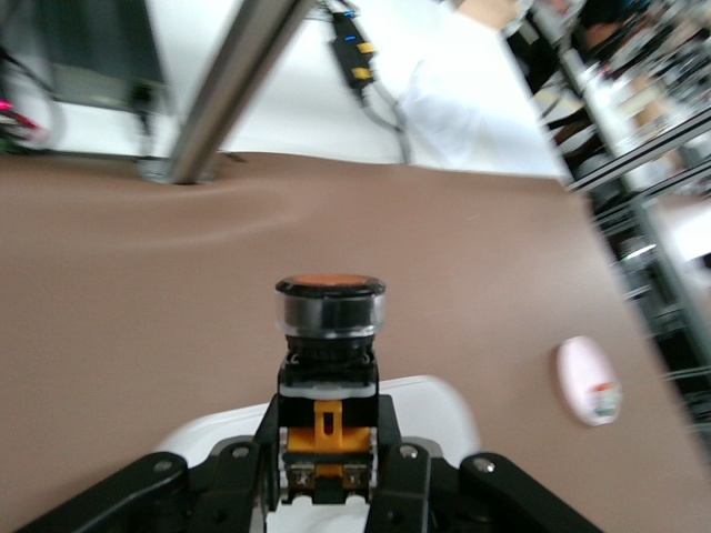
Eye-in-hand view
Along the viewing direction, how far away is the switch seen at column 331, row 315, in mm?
131 millimeters
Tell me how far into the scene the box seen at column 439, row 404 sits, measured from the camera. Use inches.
17.5 inches
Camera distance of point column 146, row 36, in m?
0.553 meters
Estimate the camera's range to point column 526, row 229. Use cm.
101.8 centimeters
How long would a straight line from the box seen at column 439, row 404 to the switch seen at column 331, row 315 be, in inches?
13.8 inches
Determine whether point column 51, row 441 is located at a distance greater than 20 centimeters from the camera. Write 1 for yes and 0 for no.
1
